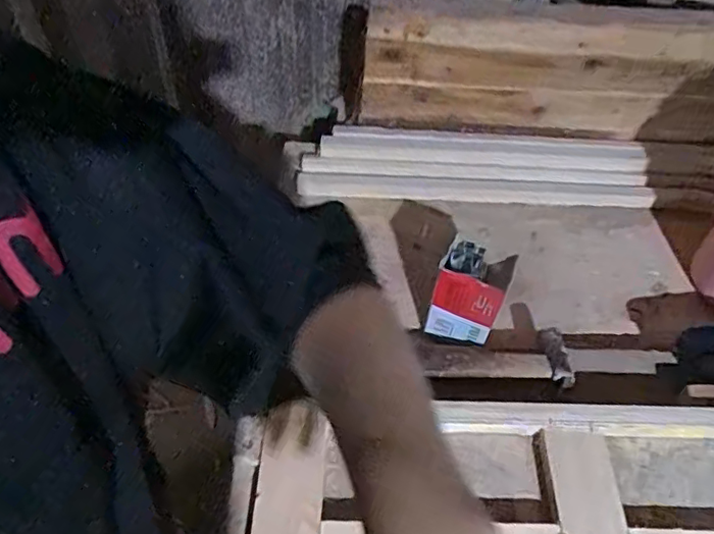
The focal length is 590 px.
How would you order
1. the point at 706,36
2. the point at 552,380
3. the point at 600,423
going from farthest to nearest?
the point at 706,36 > the point at 552,380 > the point at 600,423

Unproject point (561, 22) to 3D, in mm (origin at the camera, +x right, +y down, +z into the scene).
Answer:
(235, -281, 673)

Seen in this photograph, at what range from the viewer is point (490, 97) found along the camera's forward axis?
0.763m

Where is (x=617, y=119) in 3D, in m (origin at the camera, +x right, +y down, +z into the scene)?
(0.353, -0.200, 0.793)

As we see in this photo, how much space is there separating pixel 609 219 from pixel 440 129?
0.247 meters

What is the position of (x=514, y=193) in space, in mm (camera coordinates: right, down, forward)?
(207, -97, 769)

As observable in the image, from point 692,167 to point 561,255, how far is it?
26.9 cm

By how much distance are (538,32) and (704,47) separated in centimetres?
21.6

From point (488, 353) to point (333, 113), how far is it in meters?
0.521

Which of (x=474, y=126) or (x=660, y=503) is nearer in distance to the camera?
(x=660, y=503)

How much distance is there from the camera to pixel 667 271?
2.295 feet

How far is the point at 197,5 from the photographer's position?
2.759 feet

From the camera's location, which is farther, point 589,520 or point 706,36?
point 706,36

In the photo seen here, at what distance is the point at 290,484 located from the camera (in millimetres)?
461

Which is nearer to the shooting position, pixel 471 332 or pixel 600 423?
pixel 600 423

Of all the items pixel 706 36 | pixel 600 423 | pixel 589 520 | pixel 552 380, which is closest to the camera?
pixel 589 520

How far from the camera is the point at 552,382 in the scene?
550 millimetres

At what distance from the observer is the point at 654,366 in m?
0.578

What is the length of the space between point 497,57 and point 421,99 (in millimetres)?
108

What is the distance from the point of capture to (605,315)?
2.193ft

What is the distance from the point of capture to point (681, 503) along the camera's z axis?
0.476 m

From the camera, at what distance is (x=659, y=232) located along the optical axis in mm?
746

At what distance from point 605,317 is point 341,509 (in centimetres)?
38.7
